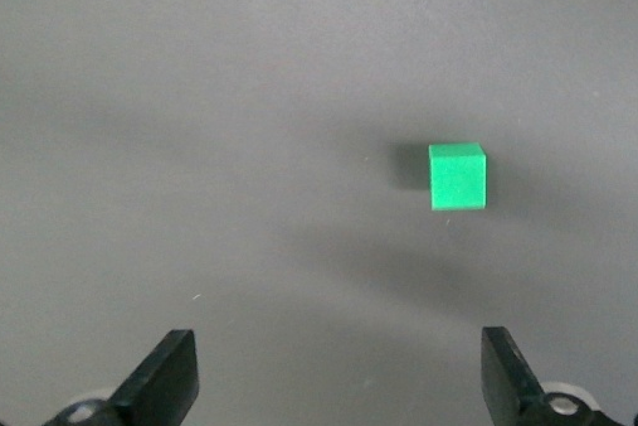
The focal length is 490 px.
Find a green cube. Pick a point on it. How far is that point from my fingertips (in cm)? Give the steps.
Where the fingertips would meet: pixel (340, 360), depth: about 16.4 cm
Green cube: pixel (458, 169), depth: about 30.9 cm
Forward = object depth - fingertip depth = 30.9 - 16.4 = 14.5 cm
Right of the fingertips: about 6.5 cm
Down from the fingertips: about -6.6 cm
Total distance = sqrt(forward^2 + right^2 + down^2) = sqrt(14.5^2 + 6.5^2 + (-6.6)^2) = 17.2 cm
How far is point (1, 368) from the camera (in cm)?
42.0
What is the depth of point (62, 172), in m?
0.361
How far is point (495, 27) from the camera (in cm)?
31.5
